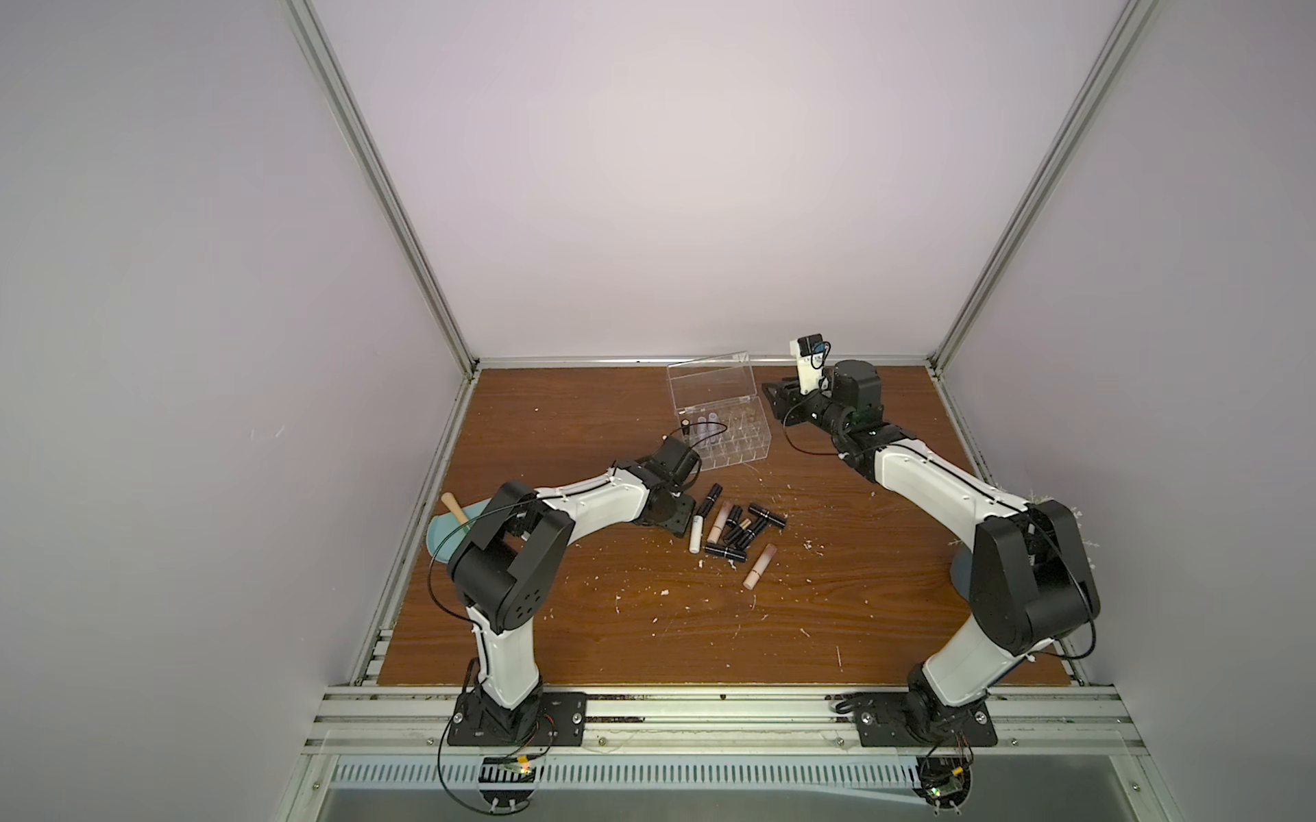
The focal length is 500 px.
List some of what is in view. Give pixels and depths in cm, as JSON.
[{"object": "black lipstick", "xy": [742, 543], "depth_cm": 91.7}, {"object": "black lipstick", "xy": [715, 491], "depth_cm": 98.7}]
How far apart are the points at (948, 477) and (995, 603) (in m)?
0.139
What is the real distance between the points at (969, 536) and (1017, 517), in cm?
4.8
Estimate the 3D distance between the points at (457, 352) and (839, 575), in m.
0.993
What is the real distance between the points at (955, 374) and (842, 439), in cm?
71.0
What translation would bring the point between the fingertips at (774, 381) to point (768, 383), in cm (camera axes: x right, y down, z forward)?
-1.6, 0.5, -3.2
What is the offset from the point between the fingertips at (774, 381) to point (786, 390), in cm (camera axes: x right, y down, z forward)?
-0.1, 2.1, -10.3
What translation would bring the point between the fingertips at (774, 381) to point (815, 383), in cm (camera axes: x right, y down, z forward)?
4.8, 0.9, -9.7
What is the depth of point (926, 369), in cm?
123.4
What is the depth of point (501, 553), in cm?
52.0
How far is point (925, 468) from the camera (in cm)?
58.9
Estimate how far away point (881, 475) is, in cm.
64.6
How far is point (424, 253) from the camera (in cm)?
104.4
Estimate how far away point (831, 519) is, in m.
0.966
